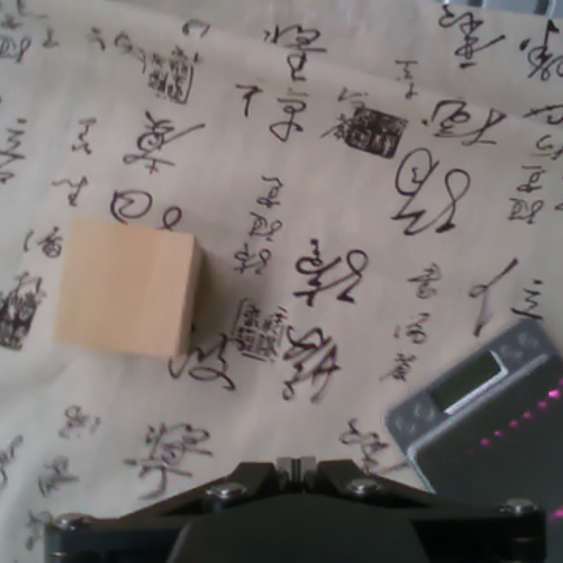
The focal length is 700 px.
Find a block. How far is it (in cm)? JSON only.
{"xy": [133, 265], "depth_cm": 33.6}
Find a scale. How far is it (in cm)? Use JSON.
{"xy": [501, 432], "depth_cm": 38.6}
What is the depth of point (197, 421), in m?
0.387
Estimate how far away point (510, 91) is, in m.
0.418
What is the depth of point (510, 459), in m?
0.386
